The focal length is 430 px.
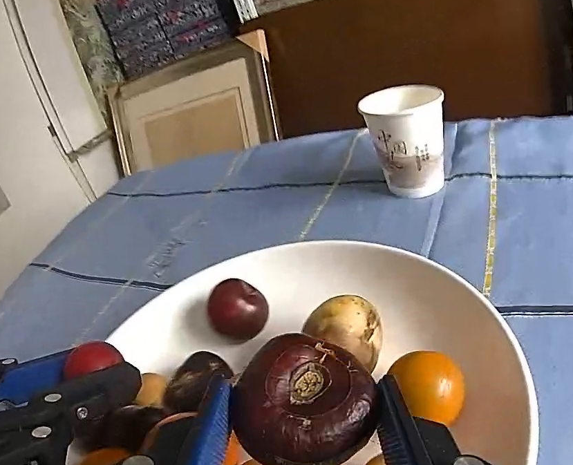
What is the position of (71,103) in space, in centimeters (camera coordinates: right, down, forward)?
(-78.5, -48.8, 137.4)

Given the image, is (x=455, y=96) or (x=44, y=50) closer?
(x=455, y=96)

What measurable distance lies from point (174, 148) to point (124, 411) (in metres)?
1.31

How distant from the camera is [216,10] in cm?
127.6

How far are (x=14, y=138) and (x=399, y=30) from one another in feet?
4.04

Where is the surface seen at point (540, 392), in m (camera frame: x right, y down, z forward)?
(0.130, 0.079, 0.178)

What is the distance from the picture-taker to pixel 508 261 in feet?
0.86

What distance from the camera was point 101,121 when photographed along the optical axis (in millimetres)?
1497

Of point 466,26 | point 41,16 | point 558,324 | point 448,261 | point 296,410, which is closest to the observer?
point 296,410

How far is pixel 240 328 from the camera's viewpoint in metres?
0.25

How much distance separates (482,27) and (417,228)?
2.971 feet

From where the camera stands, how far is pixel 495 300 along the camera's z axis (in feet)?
0.78

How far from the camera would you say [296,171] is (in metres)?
0.47

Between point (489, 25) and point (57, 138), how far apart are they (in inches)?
55.16

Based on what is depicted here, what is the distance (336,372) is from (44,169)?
1.49 m

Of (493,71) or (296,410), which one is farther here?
(493,71)

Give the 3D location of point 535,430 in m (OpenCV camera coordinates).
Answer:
(0.097, 0.075, 0.132)

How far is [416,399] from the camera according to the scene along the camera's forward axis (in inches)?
6.31

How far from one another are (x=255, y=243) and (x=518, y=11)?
38.48 inches

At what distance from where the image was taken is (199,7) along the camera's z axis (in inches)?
50.77

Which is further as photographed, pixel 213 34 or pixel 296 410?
pixel 213 34

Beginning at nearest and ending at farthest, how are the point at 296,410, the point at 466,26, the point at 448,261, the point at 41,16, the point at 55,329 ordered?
the point at 296,410, the point at 448,261, the point at 55,329, the point at 466,26, the point at 41,16

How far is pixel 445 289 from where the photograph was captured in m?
0.22
